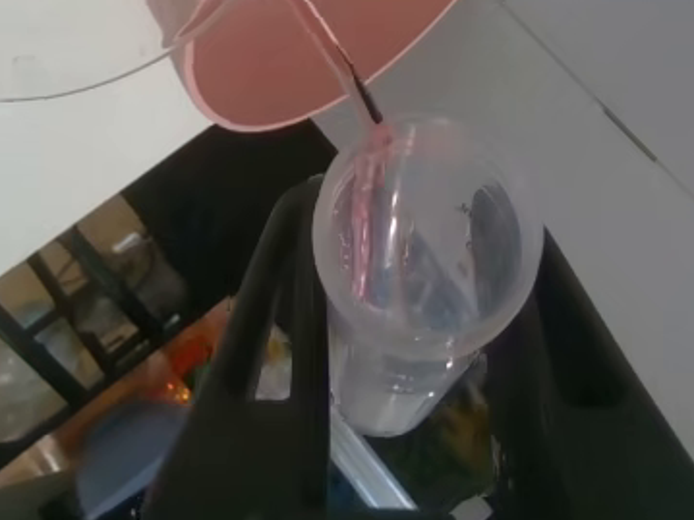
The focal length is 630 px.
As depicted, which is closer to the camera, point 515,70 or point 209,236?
point 515,70

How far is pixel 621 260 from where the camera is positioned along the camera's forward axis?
44.1cm

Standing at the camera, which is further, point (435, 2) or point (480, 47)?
point (480, 47)

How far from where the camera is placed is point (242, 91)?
238 mm

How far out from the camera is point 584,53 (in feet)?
1.228

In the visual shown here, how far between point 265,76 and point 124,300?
2.084 feet

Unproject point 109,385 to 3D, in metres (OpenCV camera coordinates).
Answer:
(-0.303, 0.159, 0.806)

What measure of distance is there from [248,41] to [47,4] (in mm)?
74

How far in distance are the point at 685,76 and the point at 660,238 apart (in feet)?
0.422

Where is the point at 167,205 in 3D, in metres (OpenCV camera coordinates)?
(-0.223, -0.068, 0.778)

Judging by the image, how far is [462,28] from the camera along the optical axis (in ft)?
1.432

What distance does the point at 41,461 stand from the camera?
81.4cm

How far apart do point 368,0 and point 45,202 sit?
196 mm

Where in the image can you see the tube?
(424,265)

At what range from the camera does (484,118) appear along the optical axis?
464mm

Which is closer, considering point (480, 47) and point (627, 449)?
point (627, 449)

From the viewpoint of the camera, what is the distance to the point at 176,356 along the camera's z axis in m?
0.827

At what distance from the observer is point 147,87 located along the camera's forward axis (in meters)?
0.306
